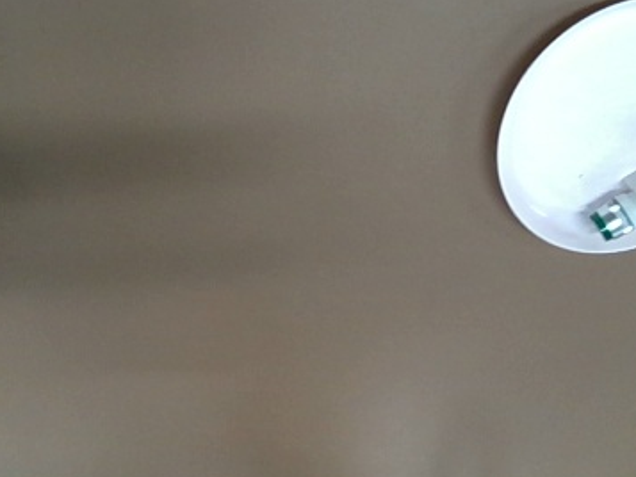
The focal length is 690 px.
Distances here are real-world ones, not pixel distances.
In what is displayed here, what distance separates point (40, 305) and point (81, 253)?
0.199ft

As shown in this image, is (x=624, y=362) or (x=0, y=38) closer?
(x=0, y=38)

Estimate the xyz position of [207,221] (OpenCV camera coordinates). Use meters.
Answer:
(-0.083, -0.012, 0.515)

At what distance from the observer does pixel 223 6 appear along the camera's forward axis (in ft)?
1.47

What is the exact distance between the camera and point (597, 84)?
19.02 inches

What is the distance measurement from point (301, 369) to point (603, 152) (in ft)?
0.95

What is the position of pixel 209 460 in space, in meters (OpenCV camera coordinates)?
(-0.101, 0.206, 0.627)

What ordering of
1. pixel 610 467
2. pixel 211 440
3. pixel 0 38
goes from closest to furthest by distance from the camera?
pixel 0 38 → pixel 211 440 → pixel 610 467

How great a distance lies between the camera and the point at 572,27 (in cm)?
45.0

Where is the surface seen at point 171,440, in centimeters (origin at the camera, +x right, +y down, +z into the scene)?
(-13.3, 18.4, 61.3)

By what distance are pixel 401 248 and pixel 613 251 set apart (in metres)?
0.16

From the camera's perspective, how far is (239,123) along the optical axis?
0.48 metres

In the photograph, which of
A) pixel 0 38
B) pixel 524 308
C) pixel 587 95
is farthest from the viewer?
pixel 524 308

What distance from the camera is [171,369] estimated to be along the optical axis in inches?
22.67

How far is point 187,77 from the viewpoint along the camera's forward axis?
0.47 m

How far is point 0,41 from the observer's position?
0.45 meters

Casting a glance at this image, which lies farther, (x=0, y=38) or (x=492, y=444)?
(x=492, y=444)

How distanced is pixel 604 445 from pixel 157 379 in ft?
1.39

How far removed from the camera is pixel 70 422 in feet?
1.96

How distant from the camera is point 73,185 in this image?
495mm

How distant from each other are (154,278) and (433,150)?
23.3cm

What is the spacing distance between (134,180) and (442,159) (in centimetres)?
22.3

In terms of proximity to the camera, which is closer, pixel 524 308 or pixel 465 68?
pixel 465 68
